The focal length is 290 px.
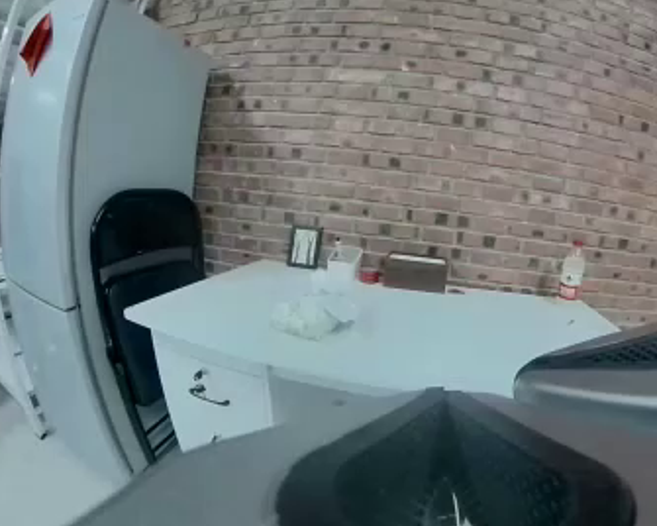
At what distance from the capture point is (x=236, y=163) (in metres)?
1.172

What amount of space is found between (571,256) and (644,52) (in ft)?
3.103

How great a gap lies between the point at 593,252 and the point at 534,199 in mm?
317

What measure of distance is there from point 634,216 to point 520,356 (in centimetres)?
83.6

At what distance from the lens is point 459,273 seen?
3.163 feet

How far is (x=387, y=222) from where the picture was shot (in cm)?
101.6

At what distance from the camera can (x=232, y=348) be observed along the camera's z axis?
57.1 cm

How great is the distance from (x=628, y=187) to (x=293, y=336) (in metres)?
1.210

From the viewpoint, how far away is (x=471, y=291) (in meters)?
0.902

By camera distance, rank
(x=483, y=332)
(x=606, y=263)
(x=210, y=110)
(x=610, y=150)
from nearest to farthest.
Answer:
1. (x=483, y=332)
2. (x=610, y=150)
3. (x=606, y=263)
4. (x=210, y=110)

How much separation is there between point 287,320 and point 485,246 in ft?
2.314

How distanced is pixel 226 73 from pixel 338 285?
0.964 m

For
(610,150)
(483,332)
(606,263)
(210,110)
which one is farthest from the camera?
(210,110)

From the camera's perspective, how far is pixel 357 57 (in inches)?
37.07

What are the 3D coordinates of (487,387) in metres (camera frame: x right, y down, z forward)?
(0.244, 0.212, 0.416)

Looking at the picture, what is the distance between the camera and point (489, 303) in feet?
2.594

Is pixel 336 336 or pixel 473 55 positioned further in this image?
pixel 473 55

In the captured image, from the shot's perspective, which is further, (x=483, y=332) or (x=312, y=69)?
(x=312, y=69)

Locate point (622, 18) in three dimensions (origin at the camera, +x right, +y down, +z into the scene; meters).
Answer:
(1.037, -0.991, 0.541)

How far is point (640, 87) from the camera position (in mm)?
581

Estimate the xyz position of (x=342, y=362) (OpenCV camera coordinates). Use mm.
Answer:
(18, 175, 526)

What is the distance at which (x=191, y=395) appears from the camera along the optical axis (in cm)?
69.5

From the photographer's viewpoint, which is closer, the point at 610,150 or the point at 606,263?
the point at 610,150
